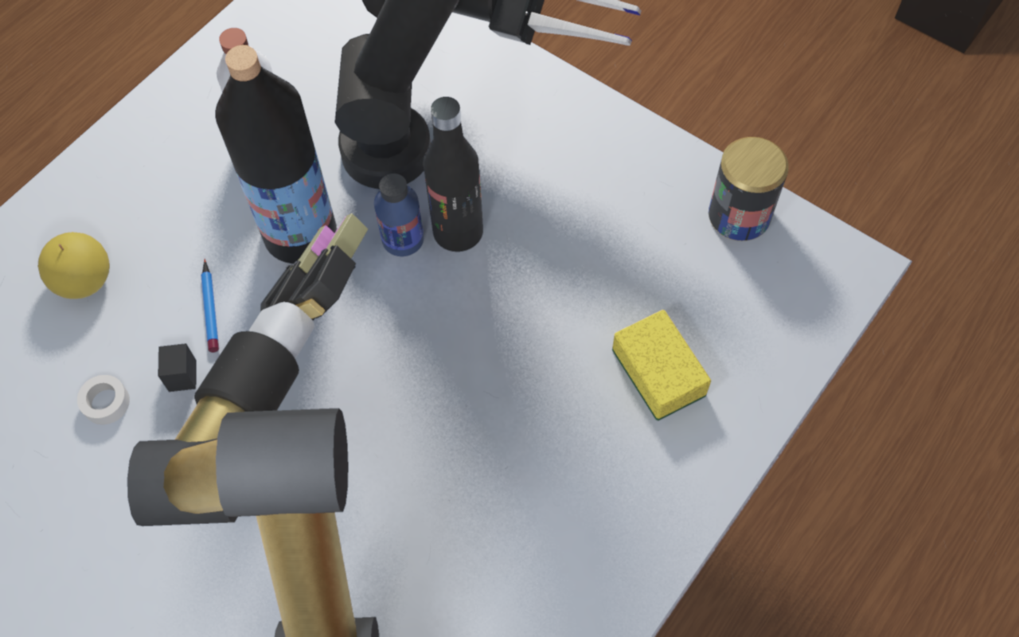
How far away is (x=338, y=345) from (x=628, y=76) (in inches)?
47.10

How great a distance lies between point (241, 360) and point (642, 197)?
22.45 inches

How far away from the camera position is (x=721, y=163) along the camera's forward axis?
4.126 feet

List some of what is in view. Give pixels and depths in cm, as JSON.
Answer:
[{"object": "sponge", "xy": [661, 365], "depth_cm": 121.9}]

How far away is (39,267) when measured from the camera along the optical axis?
1.270 metres

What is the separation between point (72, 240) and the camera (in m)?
1.269

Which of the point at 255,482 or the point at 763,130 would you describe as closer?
the point at 255,482

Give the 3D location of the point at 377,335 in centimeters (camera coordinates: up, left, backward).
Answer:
(-1.9, 14.8, -128.5)

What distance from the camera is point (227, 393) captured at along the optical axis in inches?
38.26

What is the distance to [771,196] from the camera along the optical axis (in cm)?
125.5

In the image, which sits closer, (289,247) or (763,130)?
(289,247)

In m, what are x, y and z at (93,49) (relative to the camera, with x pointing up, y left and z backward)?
(0.547, 0.848, -2.324)

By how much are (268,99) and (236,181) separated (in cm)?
30.1

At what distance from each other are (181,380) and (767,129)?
4.479 feet

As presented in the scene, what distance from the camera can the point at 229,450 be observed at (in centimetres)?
75.4

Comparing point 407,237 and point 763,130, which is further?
point 763,130

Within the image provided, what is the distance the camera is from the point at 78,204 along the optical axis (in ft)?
4.504

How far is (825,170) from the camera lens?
2.161 meters
